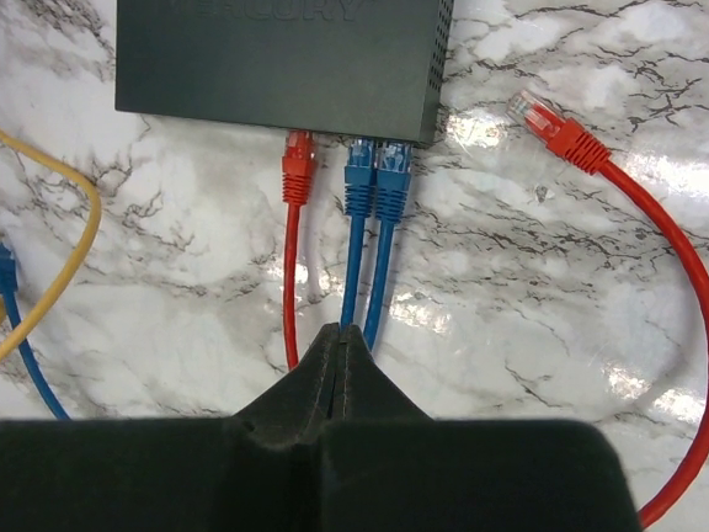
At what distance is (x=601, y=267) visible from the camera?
0.642 feet

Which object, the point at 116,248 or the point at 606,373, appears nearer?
the point at 606,373

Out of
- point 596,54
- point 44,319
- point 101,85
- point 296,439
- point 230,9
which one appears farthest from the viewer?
point 44,319

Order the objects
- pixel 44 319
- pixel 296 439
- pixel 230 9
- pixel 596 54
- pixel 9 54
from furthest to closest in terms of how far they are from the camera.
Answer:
pixel 44 319 → pixel 9 54 → pixel 230 9 → pixel 596 54 → pixel 296 439

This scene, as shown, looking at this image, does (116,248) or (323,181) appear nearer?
(323,181)

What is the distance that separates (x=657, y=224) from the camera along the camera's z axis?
181 millimetres

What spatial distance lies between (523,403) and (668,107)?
0.439 ft

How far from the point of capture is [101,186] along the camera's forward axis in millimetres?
287

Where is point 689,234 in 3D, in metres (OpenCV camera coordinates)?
(0.129, -0.012, 0.183)

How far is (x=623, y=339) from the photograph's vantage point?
0.645 ft

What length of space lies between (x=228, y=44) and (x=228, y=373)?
170 millimetres

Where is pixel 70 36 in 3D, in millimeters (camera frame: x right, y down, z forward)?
(-163, -132, 278)

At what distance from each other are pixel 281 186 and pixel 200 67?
65 mm

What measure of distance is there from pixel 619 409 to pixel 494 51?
0.159 metres

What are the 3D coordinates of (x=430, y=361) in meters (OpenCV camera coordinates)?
(0.036, 0.045, 0.229)

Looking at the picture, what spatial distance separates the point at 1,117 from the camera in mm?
309

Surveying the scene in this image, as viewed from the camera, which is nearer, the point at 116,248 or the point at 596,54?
the point at 596,54

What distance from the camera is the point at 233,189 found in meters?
0.254

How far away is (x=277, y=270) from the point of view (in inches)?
9.92

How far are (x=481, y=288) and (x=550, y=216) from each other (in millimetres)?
42

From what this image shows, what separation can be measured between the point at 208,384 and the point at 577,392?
0.647 feet

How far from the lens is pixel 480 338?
21.8 centimetres

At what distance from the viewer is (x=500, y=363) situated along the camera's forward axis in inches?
8.55
